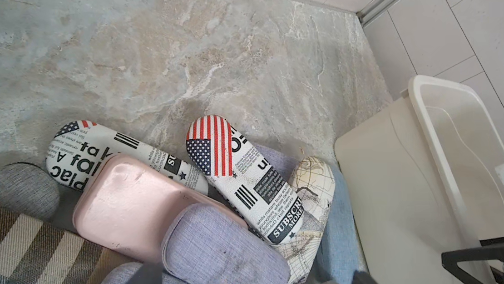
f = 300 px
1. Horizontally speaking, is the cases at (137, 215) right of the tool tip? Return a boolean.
False
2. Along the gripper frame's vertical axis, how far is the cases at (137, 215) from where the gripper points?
Down: 11.9 centimetres
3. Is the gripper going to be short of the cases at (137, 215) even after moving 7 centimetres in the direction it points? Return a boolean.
True
